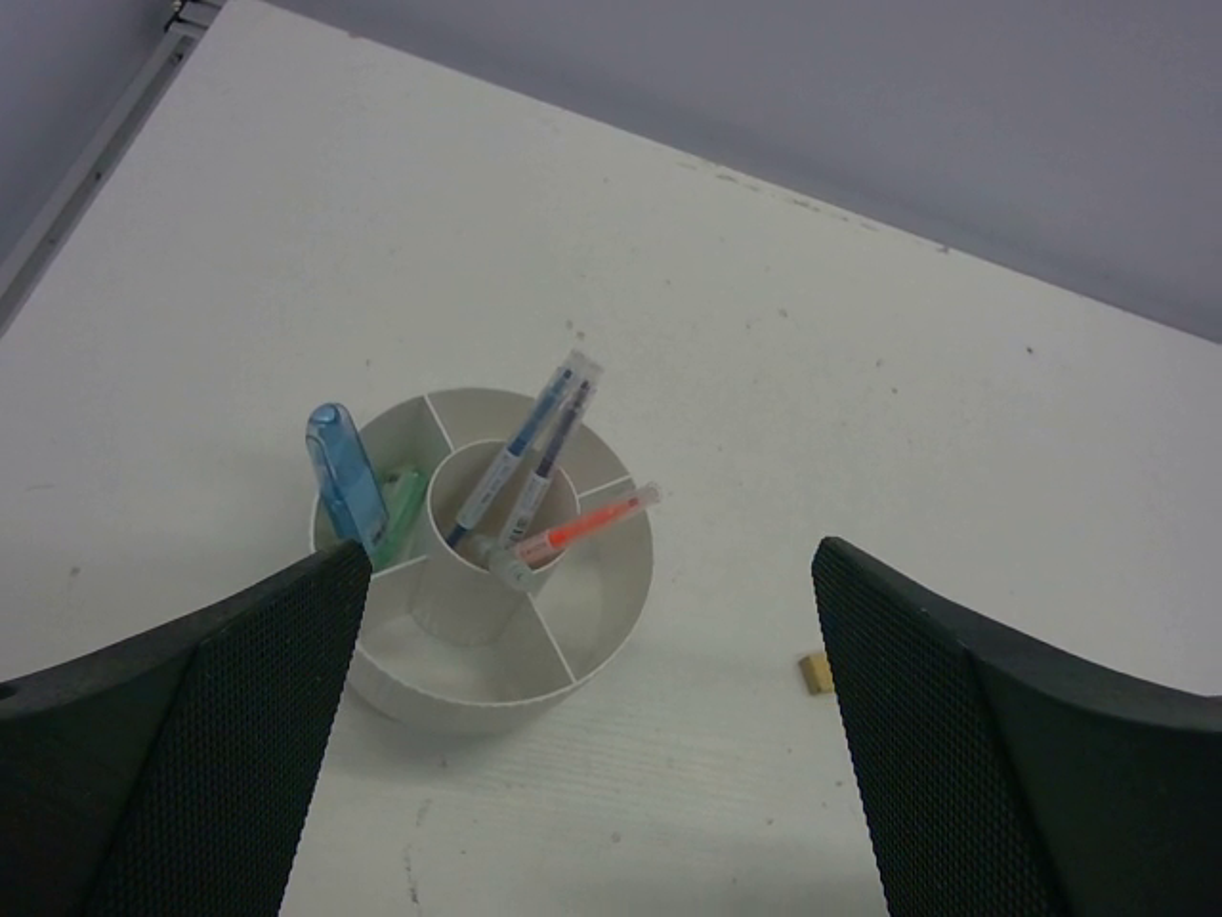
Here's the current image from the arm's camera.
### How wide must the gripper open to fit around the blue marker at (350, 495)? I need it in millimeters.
About 23 mm.

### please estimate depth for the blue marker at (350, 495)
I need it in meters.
About 0.303 m.

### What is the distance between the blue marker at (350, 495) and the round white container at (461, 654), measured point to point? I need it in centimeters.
About 10.2 cm.

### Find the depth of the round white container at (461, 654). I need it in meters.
About 0.359 m.

